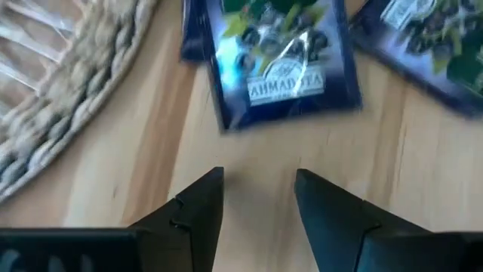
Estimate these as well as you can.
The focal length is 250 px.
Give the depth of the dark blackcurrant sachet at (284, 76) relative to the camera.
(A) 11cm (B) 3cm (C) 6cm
(A) 11cm
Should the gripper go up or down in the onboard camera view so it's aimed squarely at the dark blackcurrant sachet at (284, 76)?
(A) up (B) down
(A) up
